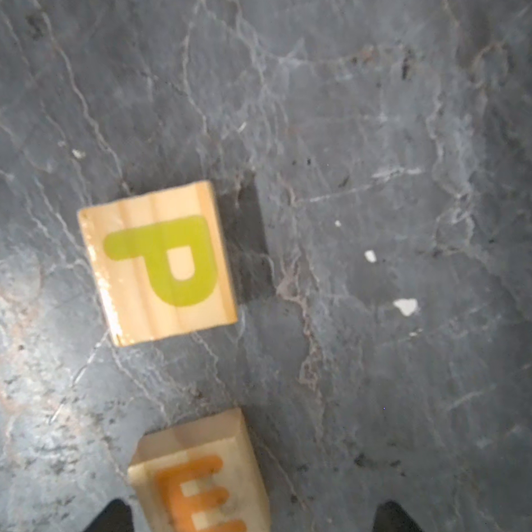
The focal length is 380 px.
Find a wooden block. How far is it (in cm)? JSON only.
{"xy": [194, 471], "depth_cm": 9.3}
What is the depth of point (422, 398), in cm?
10.6
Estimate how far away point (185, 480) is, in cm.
9.4
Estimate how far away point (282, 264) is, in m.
0.10
